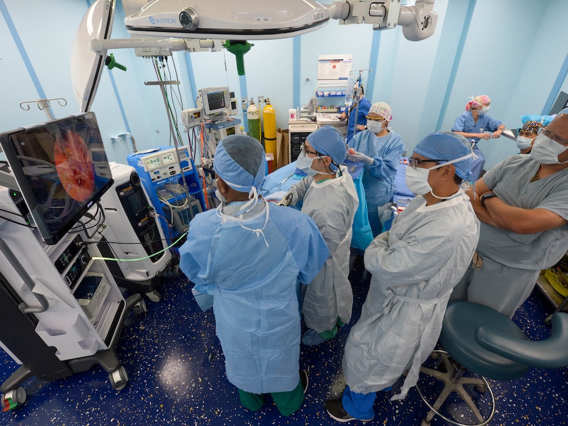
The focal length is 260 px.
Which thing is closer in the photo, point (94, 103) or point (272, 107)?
point (94, 103)

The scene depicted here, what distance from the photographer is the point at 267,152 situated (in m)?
4.80

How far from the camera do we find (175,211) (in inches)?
101

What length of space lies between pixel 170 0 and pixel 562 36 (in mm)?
4781

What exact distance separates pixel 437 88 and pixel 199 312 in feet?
14.8

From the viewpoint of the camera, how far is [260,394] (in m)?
1.56

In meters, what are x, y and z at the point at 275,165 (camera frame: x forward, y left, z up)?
(4.85, 0.16, 0.89)

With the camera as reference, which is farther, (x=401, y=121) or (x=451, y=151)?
(x=401, y=121)

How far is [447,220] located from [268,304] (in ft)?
2.66

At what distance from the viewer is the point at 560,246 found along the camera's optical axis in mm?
1263

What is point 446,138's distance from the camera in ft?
3.50

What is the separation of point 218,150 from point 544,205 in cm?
147

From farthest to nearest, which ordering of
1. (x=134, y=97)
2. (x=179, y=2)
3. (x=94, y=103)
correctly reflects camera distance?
(x=134, y=97), (x=94, y=103), (x=179, y=2)

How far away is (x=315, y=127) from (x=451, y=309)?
3.13 m

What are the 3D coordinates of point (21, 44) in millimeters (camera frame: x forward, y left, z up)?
(2682, 2716, 1744)

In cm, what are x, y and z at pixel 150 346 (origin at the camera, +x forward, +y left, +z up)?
(192, 98, -98)

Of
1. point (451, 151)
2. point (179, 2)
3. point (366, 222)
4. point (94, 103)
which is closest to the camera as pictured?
point (179, 2)

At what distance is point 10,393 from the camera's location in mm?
1559

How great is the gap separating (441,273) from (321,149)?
0.87m

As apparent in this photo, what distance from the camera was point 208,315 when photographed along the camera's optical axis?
215 centimetres

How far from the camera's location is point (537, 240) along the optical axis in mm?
1315

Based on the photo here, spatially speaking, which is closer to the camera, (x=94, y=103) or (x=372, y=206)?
(x=372, y=206)

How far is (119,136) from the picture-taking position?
12.9 ft
